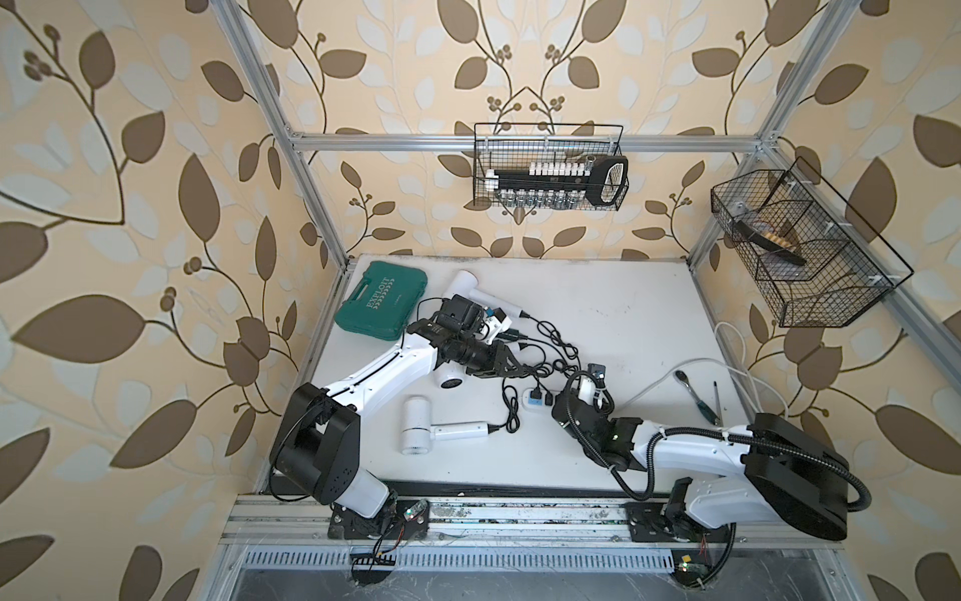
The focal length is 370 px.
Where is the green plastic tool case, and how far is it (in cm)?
(381, 302), 105.6 cm
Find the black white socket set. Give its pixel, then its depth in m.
(604, 181), 0.857 m
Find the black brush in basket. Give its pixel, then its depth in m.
(778, 244), 0.762 m
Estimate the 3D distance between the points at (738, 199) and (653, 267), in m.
0.374
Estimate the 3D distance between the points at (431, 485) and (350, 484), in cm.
39.2
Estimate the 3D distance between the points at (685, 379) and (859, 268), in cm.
41.6
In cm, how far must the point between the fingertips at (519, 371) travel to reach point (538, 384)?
9.1
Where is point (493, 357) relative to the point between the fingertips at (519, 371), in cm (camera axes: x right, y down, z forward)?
-5.5, -4.4, -8.1
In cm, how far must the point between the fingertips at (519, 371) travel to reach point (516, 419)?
15.5
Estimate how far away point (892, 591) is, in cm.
63.4
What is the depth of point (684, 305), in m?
1.111
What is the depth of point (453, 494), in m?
0.810
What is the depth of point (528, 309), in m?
1.095
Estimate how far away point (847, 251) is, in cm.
68.4
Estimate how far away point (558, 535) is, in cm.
74.2
